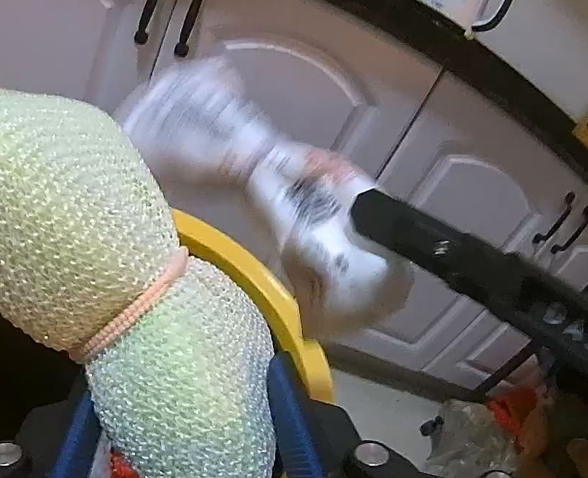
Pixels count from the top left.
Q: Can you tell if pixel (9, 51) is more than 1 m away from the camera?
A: No.
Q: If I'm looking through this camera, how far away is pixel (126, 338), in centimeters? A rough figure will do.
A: 9
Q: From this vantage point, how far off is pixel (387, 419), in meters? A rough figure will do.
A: 1.01
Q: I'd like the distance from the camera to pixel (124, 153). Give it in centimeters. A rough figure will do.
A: 10
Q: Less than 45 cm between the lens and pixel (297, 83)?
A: No.
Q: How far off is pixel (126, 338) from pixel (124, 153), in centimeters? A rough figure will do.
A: 4
